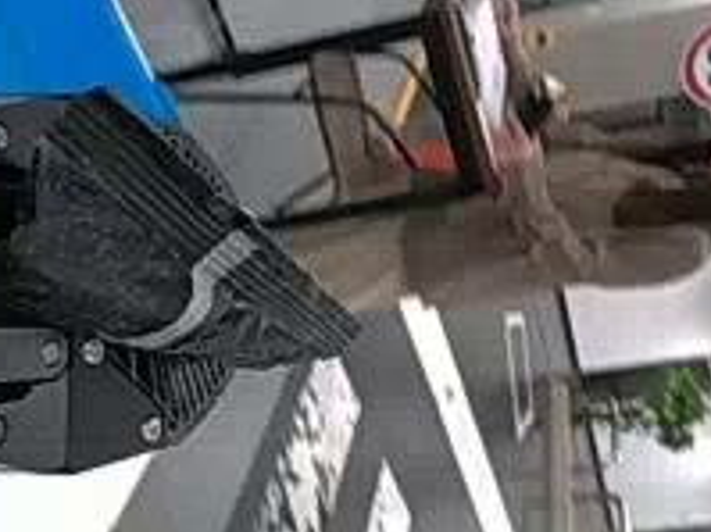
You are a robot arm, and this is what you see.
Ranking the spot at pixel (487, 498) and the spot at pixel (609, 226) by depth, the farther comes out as the spot at pixel (487, 498).
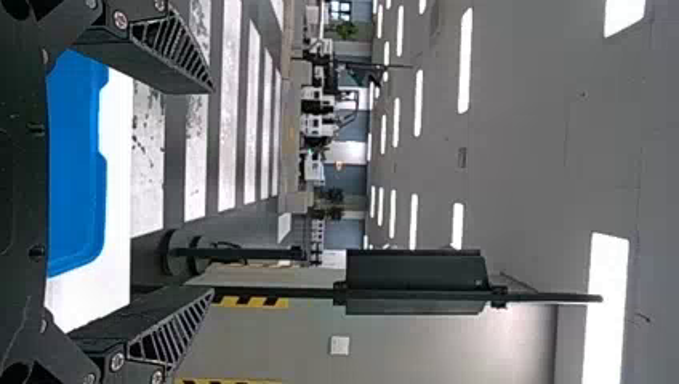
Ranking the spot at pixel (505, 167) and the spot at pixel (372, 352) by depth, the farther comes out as the spot at pixel (505, 167).
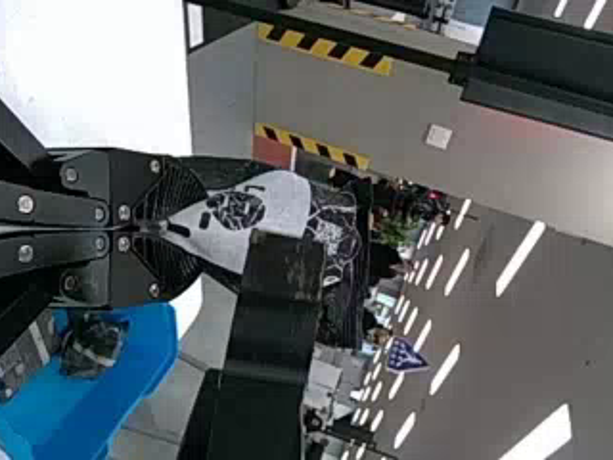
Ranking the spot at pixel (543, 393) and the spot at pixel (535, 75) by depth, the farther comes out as the spot at pixel (543, 393).
